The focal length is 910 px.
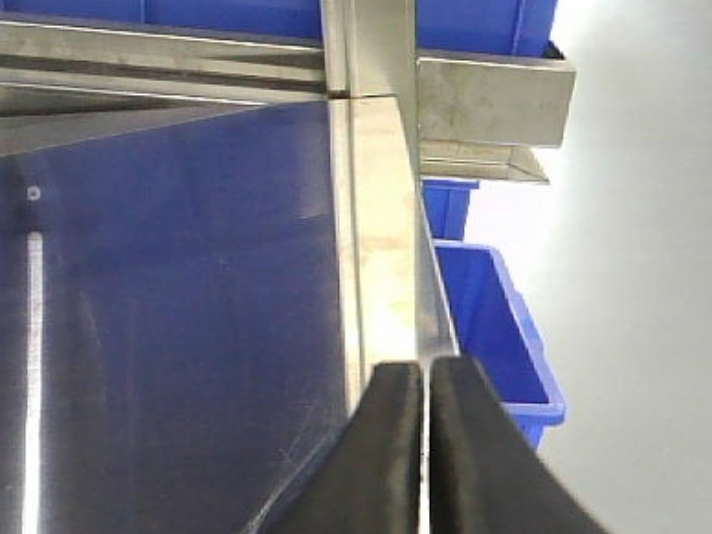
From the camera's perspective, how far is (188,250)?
460mm

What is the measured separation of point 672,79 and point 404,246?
2.609 m

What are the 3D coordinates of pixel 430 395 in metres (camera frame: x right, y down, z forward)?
(0.009, 0.015, 0.106)

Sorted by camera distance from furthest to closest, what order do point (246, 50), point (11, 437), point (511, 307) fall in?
1. point (511, 307)
2. point (246, 50)
3. point (11, 437)

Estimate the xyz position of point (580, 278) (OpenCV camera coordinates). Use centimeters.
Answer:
(46.1, 2.3, 185.1)

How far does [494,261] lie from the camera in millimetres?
1117

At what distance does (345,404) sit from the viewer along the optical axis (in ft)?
1.148

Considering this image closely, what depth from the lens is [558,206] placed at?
6.966 feet

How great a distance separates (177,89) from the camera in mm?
656

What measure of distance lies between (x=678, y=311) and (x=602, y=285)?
15.9 centimetres

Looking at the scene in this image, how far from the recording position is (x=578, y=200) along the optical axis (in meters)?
2.137

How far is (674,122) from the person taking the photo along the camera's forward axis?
8.274ft

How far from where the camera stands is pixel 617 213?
6.817 ft

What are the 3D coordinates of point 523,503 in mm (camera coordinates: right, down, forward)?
(15, 21, 82)

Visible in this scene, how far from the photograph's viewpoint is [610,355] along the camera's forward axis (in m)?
1.631

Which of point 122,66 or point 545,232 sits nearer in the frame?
point 122,66

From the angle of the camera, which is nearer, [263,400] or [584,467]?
[263,400]

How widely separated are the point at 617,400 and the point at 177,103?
1.095 metres

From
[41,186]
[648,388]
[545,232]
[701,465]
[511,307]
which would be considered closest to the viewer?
[41,186]

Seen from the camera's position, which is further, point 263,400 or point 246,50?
point 246,50

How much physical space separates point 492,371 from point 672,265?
96.1 cm

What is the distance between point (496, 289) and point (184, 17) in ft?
1.775

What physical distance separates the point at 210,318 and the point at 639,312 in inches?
57.62
